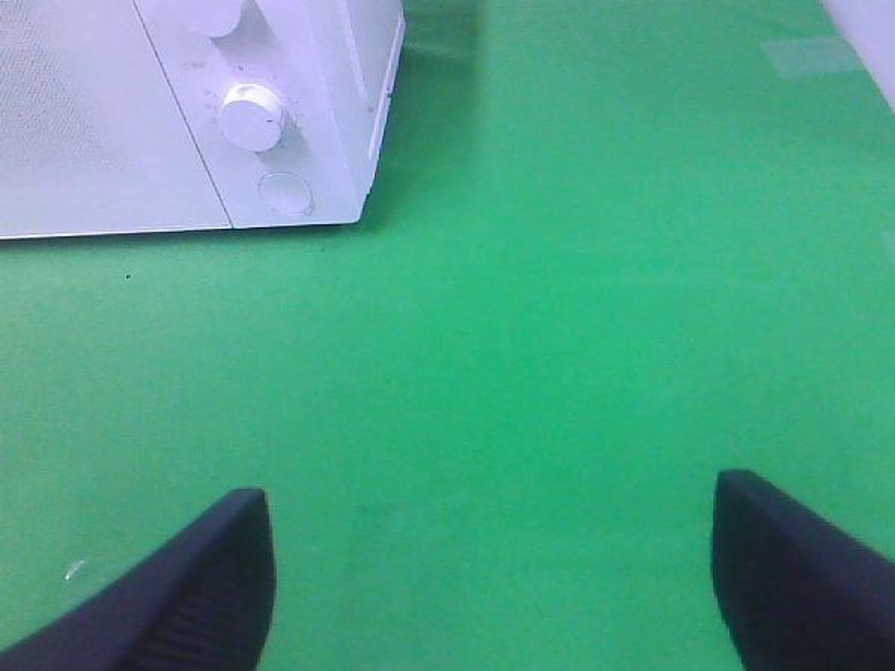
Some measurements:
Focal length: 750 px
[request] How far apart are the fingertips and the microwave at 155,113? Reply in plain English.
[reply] Straight-line range from the fingertips to the microwave at 155,113: 0.434 meters.
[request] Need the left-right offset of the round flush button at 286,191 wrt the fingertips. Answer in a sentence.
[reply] The lateral shift required before the jaws line up with the round flush button at 286,191 is 0.125 meters left.
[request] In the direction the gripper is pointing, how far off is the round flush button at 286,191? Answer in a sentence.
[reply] The fingertips would come level with the round flush button at 286,191 after a forward move of 0.408 meters.
